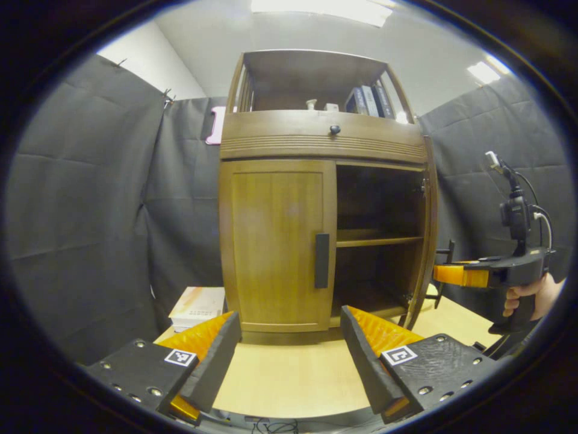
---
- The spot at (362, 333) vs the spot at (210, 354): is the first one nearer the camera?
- Nope
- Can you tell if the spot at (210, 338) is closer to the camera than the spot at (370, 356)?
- Nope
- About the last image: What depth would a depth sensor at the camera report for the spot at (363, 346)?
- 75 mm
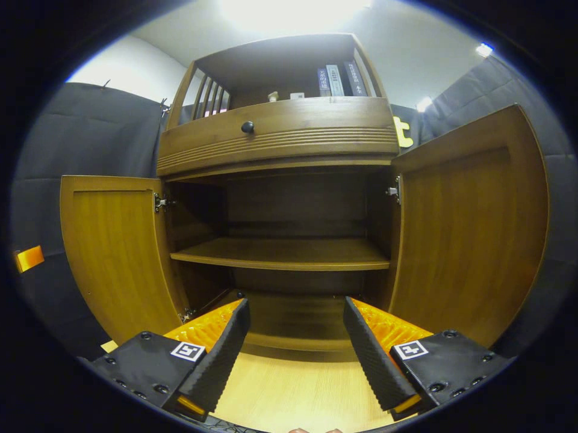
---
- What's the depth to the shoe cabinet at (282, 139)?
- 333 mm
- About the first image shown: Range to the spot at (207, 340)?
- 84 mm
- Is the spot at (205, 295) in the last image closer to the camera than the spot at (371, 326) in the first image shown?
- Nope
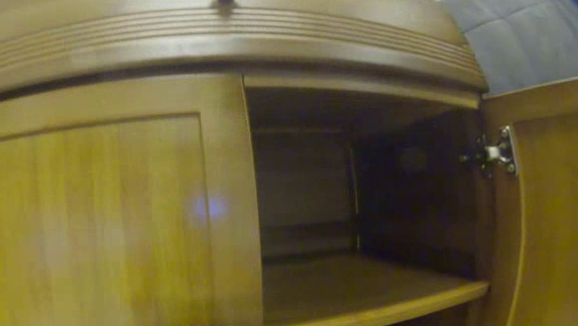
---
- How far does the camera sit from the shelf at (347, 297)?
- 322 mm
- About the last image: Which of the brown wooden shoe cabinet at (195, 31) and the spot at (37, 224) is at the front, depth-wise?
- The spot at (37, 224)
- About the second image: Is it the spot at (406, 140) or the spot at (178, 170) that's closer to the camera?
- The spot at (178, 170)
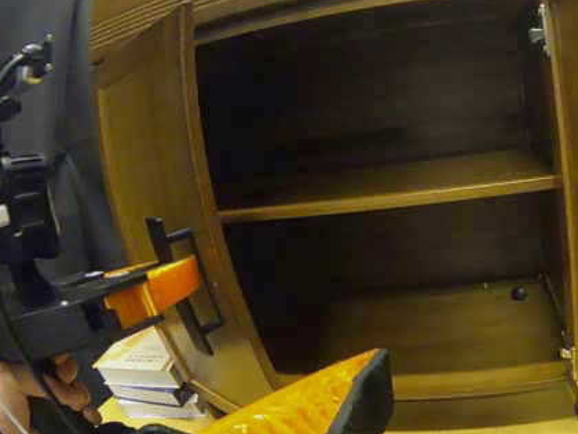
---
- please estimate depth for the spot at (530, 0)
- 356 mm
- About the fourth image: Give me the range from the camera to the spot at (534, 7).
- 344 mm
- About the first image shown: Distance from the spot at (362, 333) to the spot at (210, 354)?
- 88 mm
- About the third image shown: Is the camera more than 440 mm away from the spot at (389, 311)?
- Nope
